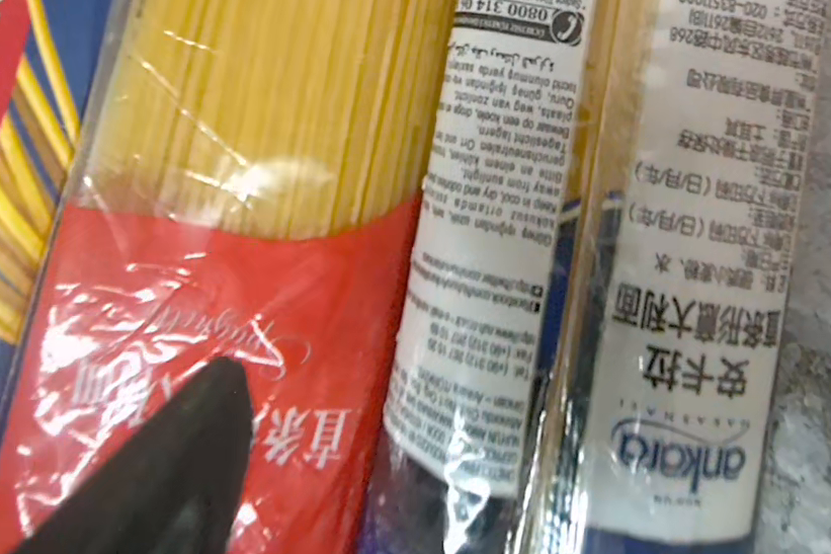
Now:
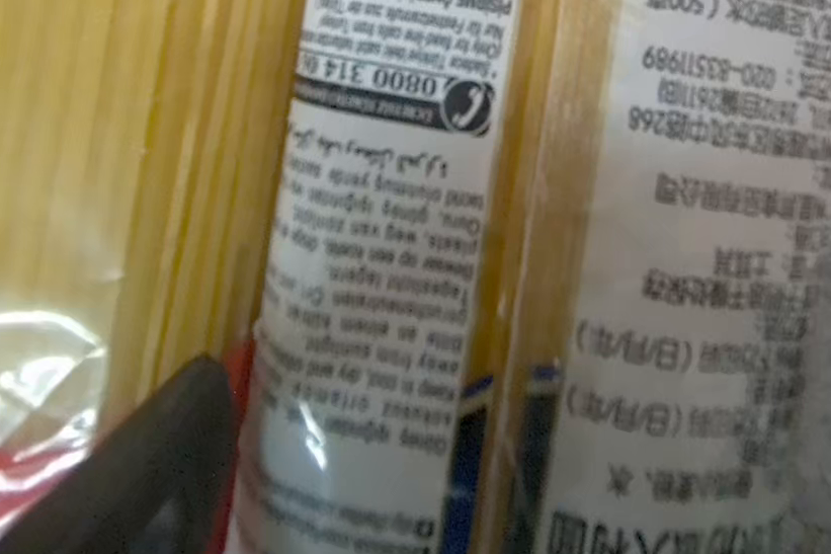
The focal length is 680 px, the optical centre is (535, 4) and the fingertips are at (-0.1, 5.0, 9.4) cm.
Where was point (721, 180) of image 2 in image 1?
[730, 75]
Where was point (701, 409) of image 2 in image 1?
[717, 223]
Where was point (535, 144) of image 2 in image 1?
[610, 52]
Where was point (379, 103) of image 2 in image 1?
[511, 25]
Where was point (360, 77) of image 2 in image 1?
[500, 9]
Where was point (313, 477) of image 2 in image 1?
[466, 256]
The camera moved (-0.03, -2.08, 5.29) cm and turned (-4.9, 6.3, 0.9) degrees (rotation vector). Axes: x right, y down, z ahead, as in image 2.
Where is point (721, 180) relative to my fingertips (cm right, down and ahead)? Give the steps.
Match in image 1: (730, 75)
Lens distortion: small
Corrected for the turn = (730, 75) rotated by (4.9, -6.3, -0.9) degrees = (651, 13)
Disparity in y = 13 - 180 = -167 px
Pixels from centre = 13 - 4 = 9 px
Depth = (focal length * move down - pixels from centre * move ahead) / disparity = (680 * (-2.08) - 9 * 5.29) / (-167) = (-1414.4 - 47.61) / (-167) = -1462.01 / (-167) = 8.8 cm
Right of the camera: about 2.4 cm
Down from the camera: about 2.1 cm
Offset = (right, down, depth) - fingertips = (2.4, 2.1, 8.8) - (-0.1, 5.0, 9.4) = (2.5, -2.9, -0.6) cm
Between the fingers? no
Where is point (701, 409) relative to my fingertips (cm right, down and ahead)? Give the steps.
Match in image 1: (717, 223)
Lens distortion: small
Corrected for the turn = (717, 223) rotated by (4.9, -6.3, -0.9) degrees = (638, 154)
Disparity in y = 154 - 409 = -255 px
Pixels from centre = 154 - 4 = 150 px
Depth = (focal length * move down - pixels from centre * move ahead) / disparity = (680 * (-2.08) - 150 * 5.29) / (-255) = (-1414.4 - 793.5) / (-255) = -2207.9 / (-255) = 8.7 cm
Right of the camera: about 2.1 cm
Down from the camera: about 4.8 cm
Offset = (right, down, depth) - fingertips = (2.1, 4.8, 8.7) - (-0.1, 5.0, 9.4) = (2.2, -0.2, -0.7) cm
Between the fingers? maybe
